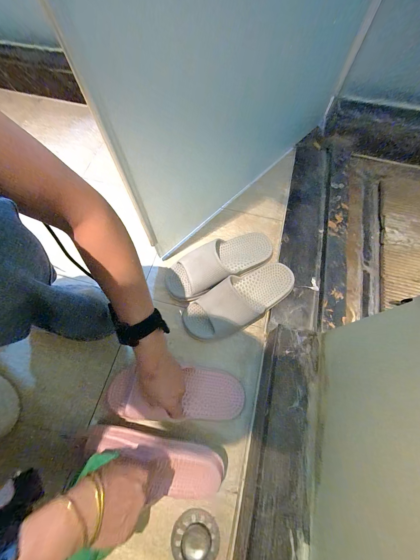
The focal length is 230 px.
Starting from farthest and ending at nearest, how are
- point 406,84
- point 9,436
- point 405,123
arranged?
1. point 405,123
2. point 406,84
3. point 9,436

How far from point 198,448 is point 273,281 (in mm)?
349

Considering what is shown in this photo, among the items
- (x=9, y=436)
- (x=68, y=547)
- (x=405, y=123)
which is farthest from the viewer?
(x=405, y=123)

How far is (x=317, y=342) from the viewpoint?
1.296ft

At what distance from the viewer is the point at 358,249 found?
569mm

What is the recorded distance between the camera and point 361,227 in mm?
592

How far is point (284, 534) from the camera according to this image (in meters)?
0.30

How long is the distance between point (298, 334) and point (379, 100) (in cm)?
64.4

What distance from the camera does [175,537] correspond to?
14.79 inches

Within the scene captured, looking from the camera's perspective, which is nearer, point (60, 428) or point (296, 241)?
point (60, 428)

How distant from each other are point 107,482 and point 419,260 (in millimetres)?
767

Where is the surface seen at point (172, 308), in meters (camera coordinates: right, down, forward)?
(-0.086, 0.065, 0.524)

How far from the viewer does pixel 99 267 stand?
0.26 metres

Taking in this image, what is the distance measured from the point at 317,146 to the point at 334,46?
30.9cm

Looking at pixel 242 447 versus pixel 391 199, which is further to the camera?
pixel 391 199

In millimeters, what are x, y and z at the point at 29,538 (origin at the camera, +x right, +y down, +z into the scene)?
(-158, 226, 198)

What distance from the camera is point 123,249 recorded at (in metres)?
0.28

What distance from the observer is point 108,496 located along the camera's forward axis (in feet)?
0.82

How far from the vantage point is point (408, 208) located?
0.62 m

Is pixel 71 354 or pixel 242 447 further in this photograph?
pixel 71 354

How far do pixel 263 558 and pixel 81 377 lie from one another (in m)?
0.42

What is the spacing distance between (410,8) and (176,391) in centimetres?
75.7

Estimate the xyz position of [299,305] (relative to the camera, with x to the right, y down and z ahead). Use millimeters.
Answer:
(203, 59, 515)
